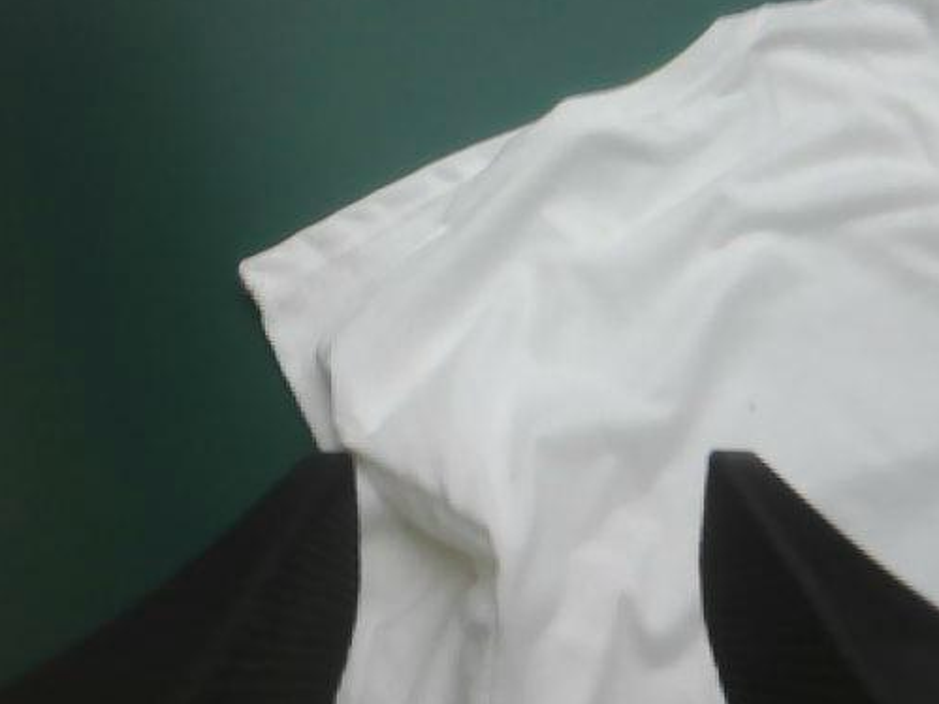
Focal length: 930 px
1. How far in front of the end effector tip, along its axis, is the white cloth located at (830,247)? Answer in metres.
0.349 m ahead.
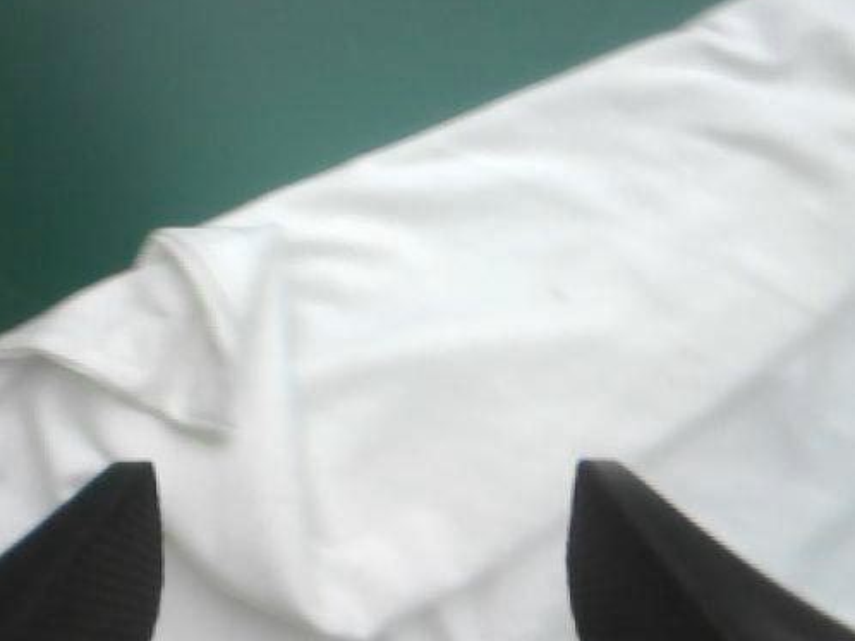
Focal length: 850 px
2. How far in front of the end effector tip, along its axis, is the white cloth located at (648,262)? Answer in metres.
0.204 m ahead.
